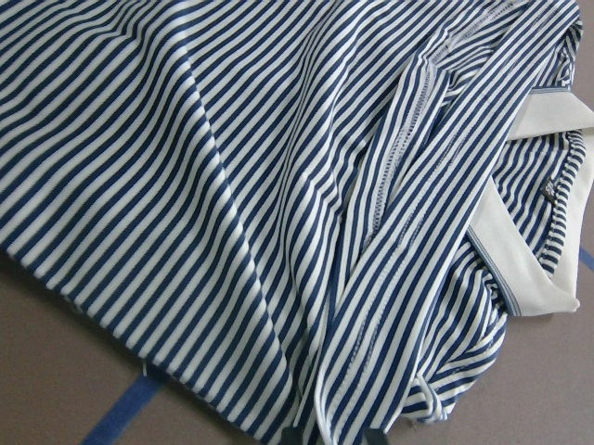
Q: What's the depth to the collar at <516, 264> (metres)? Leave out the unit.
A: 0.242
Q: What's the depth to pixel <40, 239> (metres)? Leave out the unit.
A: 0.169
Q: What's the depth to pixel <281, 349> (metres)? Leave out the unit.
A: 0.181
